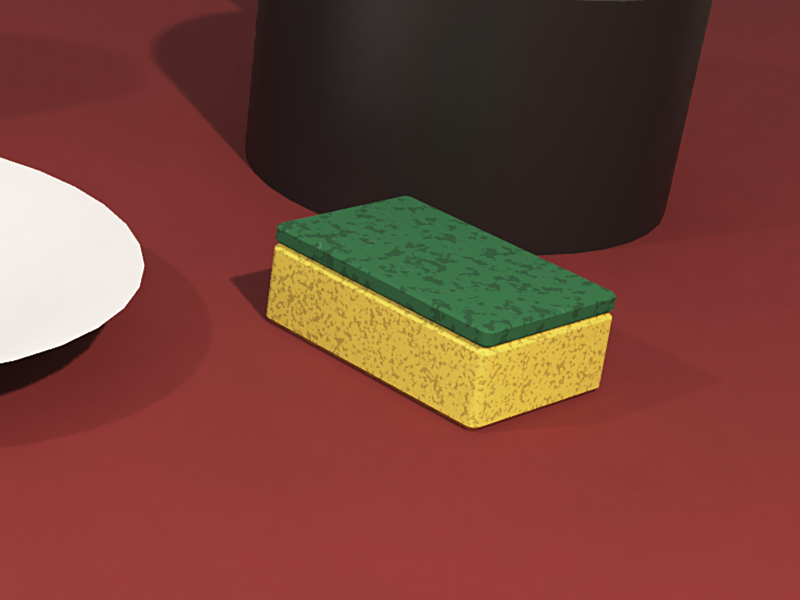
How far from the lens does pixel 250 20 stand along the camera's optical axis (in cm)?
102.0

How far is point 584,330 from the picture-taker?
2.194ft

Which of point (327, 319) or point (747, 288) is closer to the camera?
point (327, 319)

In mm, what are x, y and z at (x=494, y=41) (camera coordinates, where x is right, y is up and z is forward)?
(32, 88, 753)

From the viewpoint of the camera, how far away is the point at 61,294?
2.200 feet

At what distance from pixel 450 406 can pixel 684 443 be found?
0.237ft

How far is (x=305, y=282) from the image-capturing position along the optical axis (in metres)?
0.685

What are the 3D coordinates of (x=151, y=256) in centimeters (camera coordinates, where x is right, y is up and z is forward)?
(-8.3, 1.5, 74.0)

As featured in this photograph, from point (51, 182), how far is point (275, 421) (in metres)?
0.139

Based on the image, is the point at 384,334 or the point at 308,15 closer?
the point at 384,334

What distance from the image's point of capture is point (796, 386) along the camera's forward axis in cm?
71.3

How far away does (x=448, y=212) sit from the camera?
0.779 meters

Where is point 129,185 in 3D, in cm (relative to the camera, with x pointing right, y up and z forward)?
(-9.8, 4.1, 79.9)

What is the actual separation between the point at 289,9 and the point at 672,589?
0.980 feet

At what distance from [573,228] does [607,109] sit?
46mm

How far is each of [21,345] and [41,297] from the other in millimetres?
49

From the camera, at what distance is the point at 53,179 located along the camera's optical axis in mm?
727

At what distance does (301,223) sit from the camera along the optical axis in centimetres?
69.4

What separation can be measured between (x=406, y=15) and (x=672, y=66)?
10.3cm

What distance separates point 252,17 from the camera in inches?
40.37
